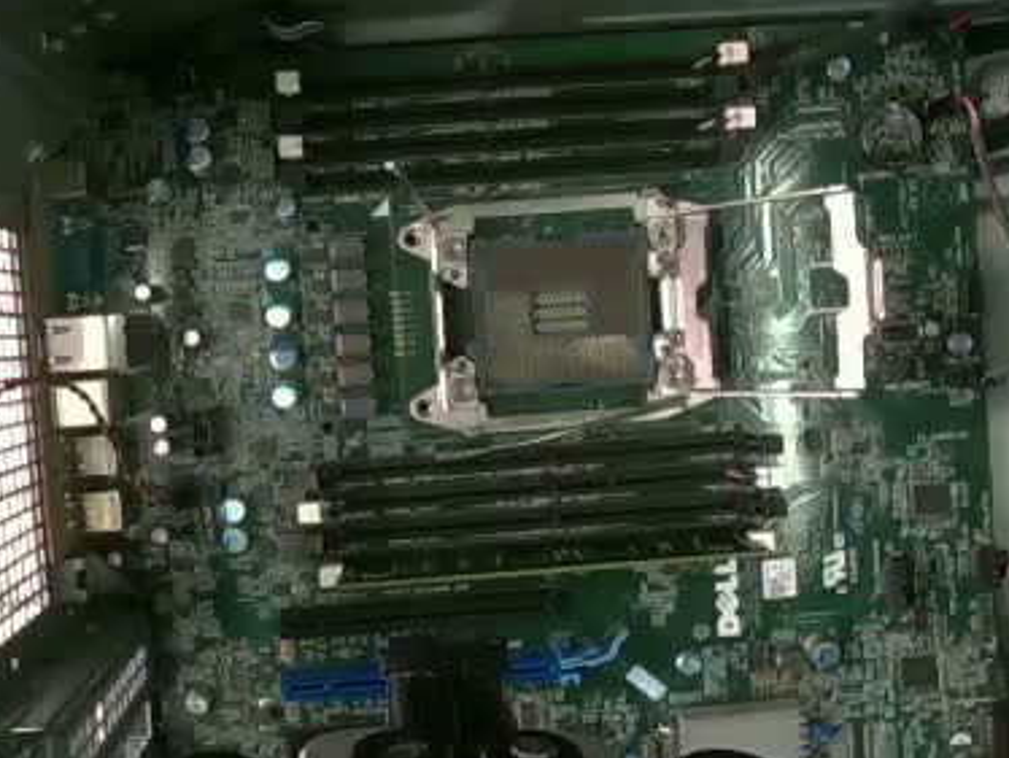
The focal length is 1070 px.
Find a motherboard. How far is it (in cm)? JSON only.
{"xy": [557, 346], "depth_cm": 35.1}
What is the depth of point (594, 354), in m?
0.352
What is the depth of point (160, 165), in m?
0.349
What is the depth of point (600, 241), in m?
0.351
